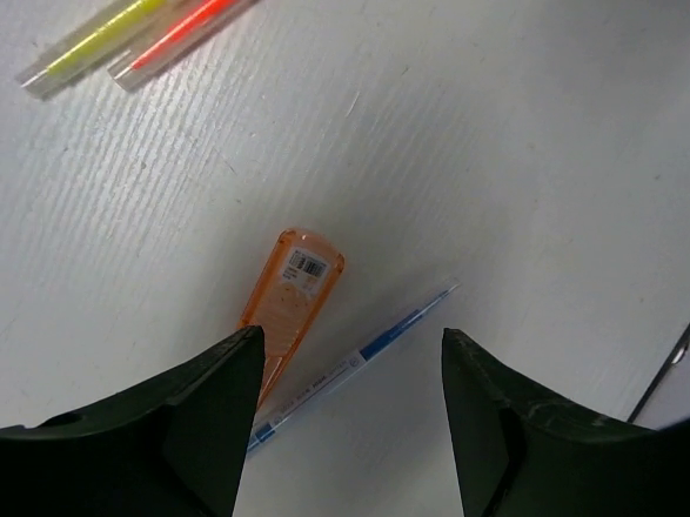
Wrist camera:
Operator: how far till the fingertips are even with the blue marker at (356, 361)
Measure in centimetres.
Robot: 2.1 centimetres
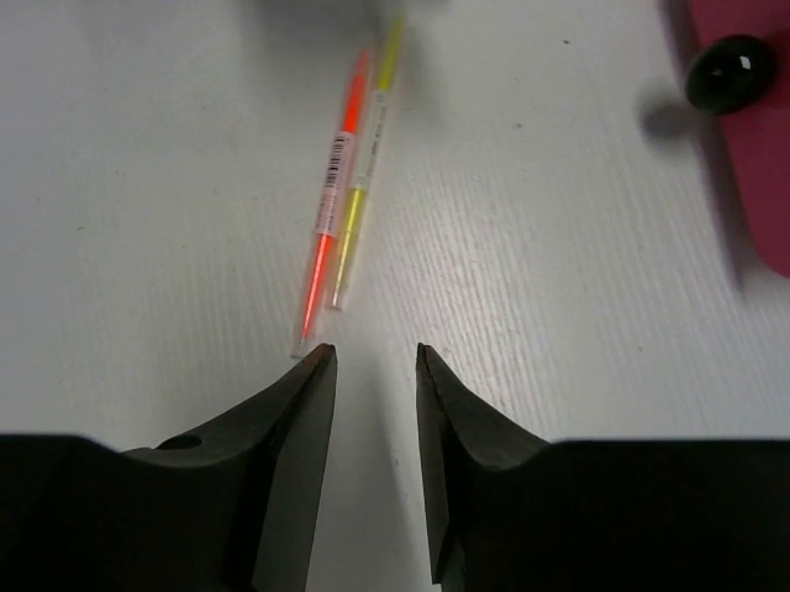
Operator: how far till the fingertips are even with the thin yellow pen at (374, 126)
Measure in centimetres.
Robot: 12.5 centimetres
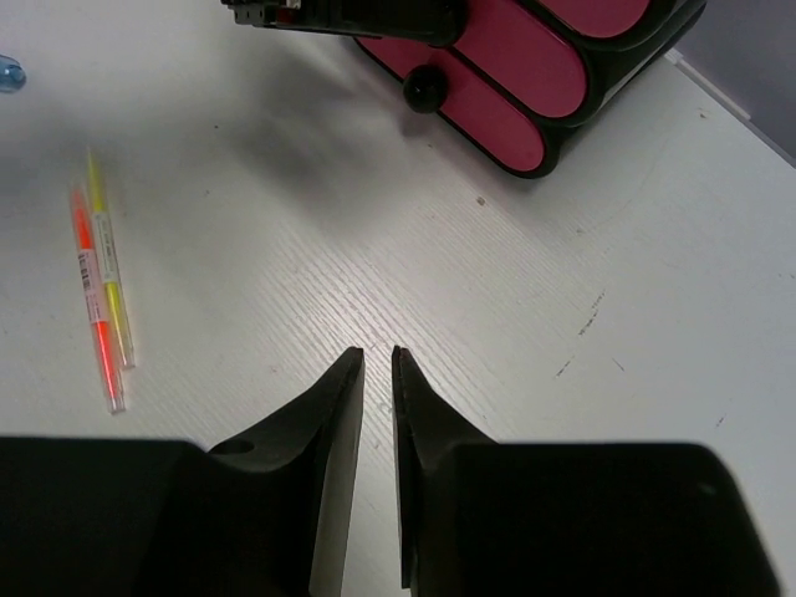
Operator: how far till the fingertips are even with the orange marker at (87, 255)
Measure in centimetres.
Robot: 13.3 centimetres
